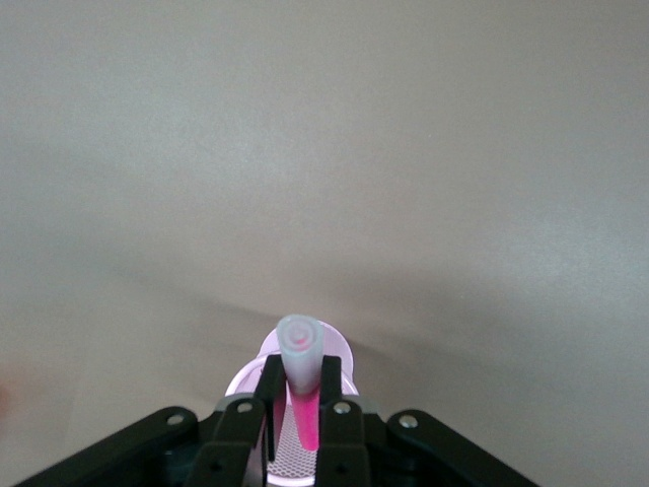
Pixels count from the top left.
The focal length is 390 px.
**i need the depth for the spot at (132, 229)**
about 33.4cm

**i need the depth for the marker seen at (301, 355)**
about 14.1cm

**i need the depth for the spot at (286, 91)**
about 32.2cm

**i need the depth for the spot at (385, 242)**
about 32.8cm

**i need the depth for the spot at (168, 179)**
about 33.0cm

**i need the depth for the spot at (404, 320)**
about 33.3cm

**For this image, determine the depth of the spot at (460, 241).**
about 32.6cm

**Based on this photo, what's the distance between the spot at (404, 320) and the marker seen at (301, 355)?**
about 20.7cm

